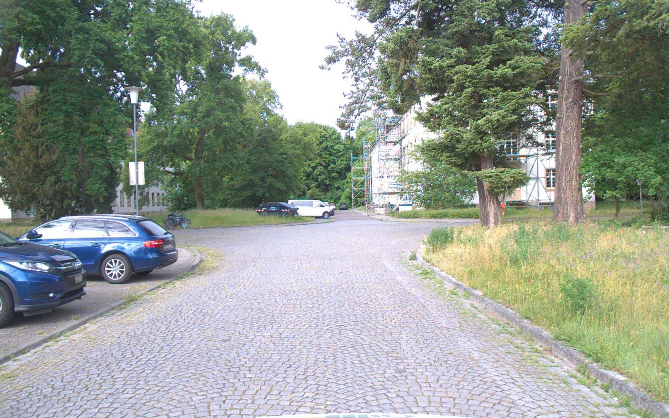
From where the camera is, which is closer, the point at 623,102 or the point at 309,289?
the point at 309,289

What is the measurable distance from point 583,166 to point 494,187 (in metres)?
3.03

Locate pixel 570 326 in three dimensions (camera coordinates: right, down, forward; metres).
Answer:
(2.51, 1.25, 6.13)

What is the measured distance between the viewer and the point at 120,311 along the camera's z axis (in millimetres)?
9438

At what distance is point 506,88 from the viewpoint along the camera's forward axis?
65.5 ft

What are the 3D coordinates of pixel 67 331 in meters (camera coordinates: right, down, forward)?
(-3.76, 1.65, 7.77)

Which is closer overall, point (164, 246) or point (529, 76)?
point (164, 246)

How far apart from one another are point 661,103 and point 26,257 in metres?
19.9

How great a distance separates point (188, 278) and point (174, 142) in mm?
48788

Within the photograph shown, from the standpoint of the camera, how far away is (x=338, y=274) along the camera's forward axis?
495 inches

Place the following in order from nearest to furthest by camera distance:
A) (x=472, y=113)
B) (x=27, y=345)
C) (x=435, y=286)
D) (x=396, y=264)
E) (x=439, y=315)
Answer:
1. (x=27, y=345)
2. (x=439, y=315)
3. (x=435, y=286)
4. (x=396, y=264)
5. (x=472, y=113)

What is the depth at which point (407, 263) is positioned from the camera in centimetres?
1495

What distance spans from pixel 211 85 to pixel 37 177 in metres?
22.0

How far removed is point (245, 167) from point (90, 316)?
56951 mm

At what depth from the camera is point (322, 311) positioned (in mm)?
8085

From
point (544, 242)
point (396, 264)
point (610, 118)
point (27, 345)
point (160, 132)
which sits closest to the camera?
point (27, 345)

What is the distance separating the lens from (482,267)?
36.5 feet

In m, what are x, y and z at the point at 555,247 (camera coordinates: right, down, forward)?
(4.81, 0.89, 12.52)

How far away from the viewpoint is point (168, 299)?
1001cm

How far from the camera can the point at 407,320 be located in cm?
757

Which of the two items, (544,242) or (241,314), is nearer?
(241,314)

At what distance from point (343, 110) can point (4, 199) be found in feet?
111

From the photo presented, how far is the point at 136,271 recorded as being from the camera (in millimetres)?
12514
